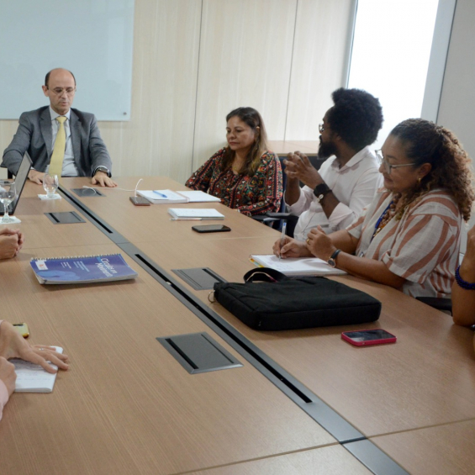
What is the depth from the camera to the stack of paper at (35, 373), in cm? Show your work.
Edge pixels: (14, 391), (62, 348)
Real span across the view ≈ 14.1 cm
Span in the image = sqrt((62 - 14)^2 + (391 - 348)^2) = 64 px
Focal length ≈ 590 px
Distance from the camera = focal length * real span / span in the image = 590 * 14.1 / 64 = 130.0 cm
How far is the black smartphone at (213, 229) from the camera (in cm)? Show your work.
Edge pixels: (192, 229), (229, 227)
Real span across the view ≈ 17.1 cm
Span in the image = sqrt((229 - 192)^2 + (229 - 227)^2) = 37 px
Distance from the camera = focal length * real span / span in the image = 590 * 17.1 / 37 = 272.7 cm
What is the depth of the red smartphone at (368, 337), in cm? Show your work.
Edge pixels: (344, 340), (393, 335)
Real span across the view ≈ 13.5 cm
Span in the image = sqrt((393 - 344)^2 + (340 - 335)^2) = 49 px
Distance from the camera = focal length * real span / span in the image = 590 * 13.5 / 49 = 162.6 cm
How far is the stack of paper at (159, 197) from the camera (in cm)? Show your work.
Edge pixels: (140, 195), (184, 196)
Real span across the view ≈ 24.7 cm
Span in the image = sqrt((184 - 140)^2 + (196 - 195)^2) = 44 px
Distance from the camera = focal length * real span / span in the image = 590 * 24.7 / 44 = 331.2 cm
